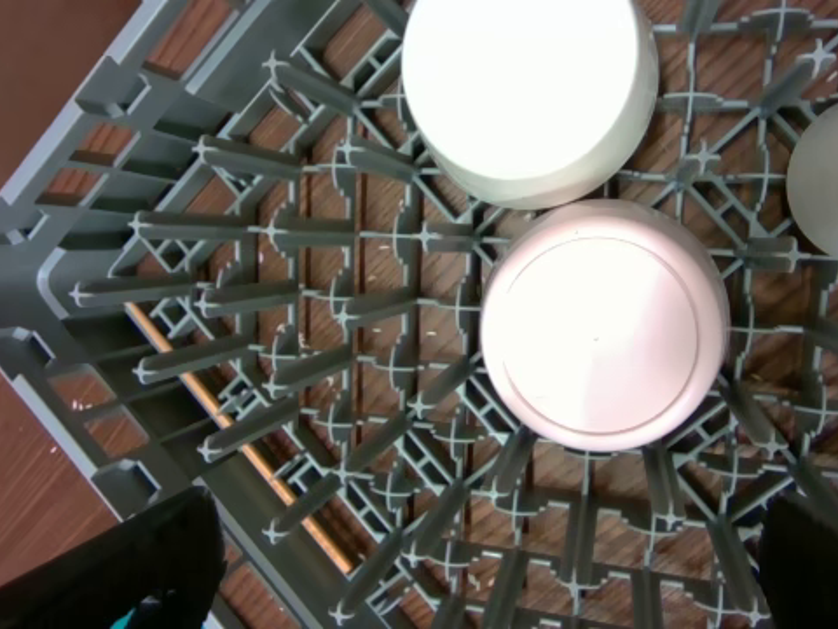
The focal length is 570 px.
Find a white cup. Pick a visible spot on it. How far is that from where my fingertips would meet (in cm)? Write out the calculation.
Where the fingertips would meet: at (487, 520), depth ≈ 9.5 cm
White cup: at (526, 70), depth ≈ 22.7 cm
Ahead = object depth - fingertip depth = 22.7 - 9.5 = 13.2 cm
Right of the fingertips ≈ 1.5 cm
Down from the fingertips ≈ -13.2 cm
Straight-line distance = √(ahead² + right² + down²) = √(13.2² + 1.5² + (-13.2)²) = 18.7 cm
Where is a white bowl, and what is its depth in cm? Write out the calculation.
Position in the image: (604, 331)
Opposite edges: (506, 256), (702, 396)
Span in the image = √((702 - 506)² + (396 - 256)²) = 241 px
True span ≈ 9.8 cm
Distance from the camera = focal length × true span / span in the image = 570 × 9.8 / 241 = 23.2 cm
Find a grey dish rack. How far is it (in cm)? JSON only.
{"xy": [81, 264], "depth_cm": 34.9}
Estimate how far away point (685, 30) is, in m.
0.280
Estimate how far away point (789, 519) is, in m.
0.087
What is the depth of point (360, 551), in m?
0.366
